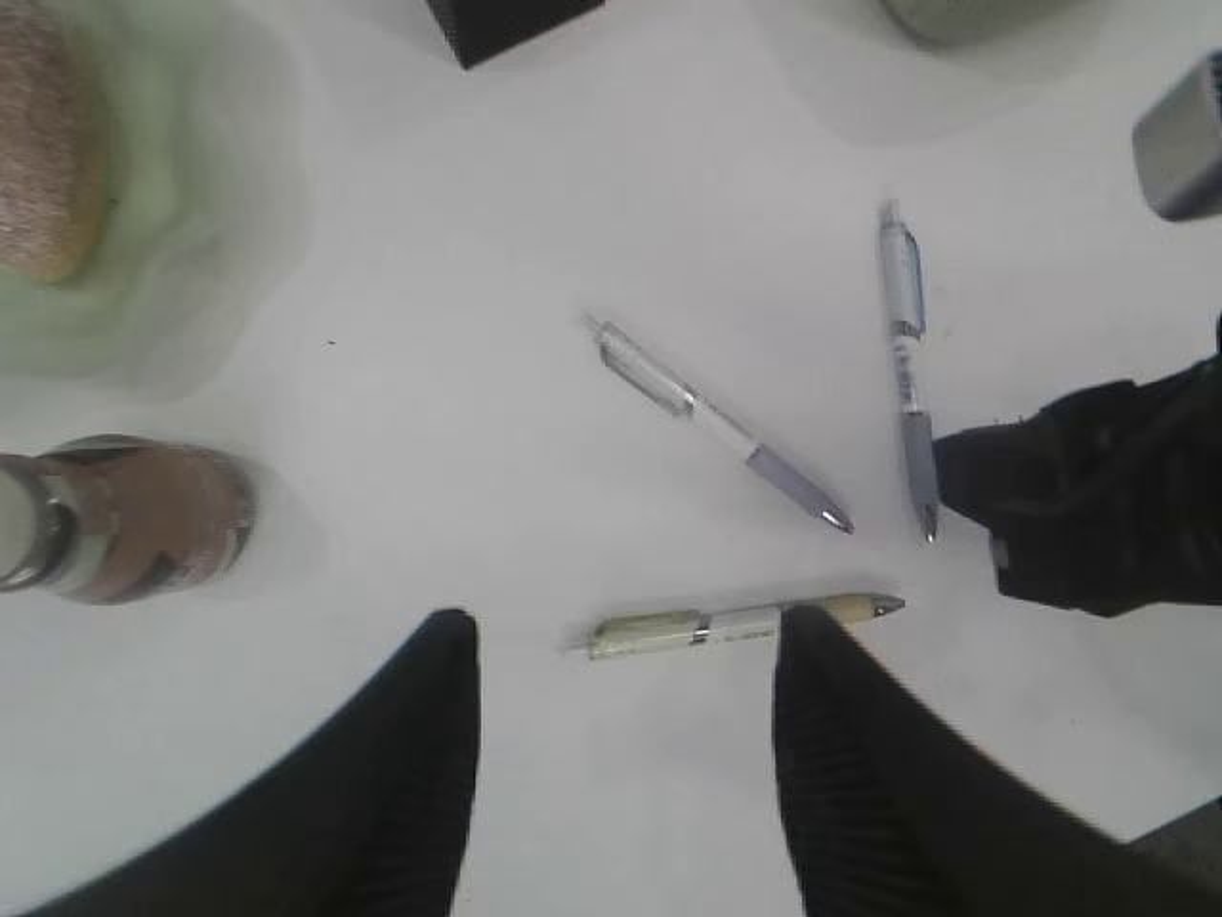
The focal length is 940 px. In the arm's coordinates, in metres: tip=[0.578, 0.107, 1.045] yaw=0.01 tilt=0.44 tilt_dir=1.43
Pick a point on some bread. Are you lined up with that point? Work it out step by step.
Bread: at (52, 157)
Where the gripper would land: (572, 547)
Gap right in the image ≈ -0.192 m
Gap up in the image ≈ 0.144 m
Image right, in the arm's axes = (cos(yaw), sin(yaw)) = (cos(0.01), sin(0.01)) = (1.000, 0.010)
Image up, in the arm's axes = (-sin(yaw), cos(yaw)) = (-0.010, 1.000)
Move = gap right × image right + gap up × image up = -0.192 × (1.000, 0.010) + 0.144 × (-0.010, 1.000) = (-0.193, 0.142) m
Goal = tip + move = (0.578, 0.107) + (-0.193, 0.142) = (0.385, 0.249) m
Distance to move = √((-0.193)² + 0.142²) = 0.240 m
Lined up (within 0.02 m)? 0.240 ≥ 0.02, so no
